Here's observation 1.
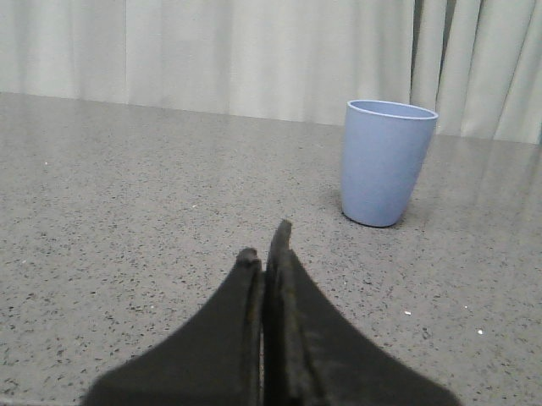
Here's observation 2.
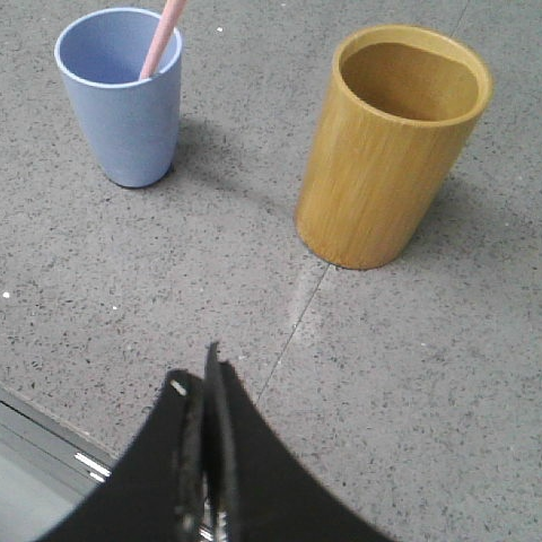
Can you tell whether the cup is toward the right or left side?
left
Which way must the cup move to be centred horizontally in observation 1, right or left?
left
